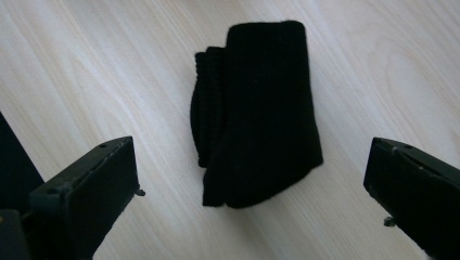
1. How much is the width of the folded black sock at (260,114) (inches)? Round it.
approx. 3 in
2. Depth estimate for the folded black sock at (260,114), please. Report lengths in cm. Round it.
approx. 12 cm
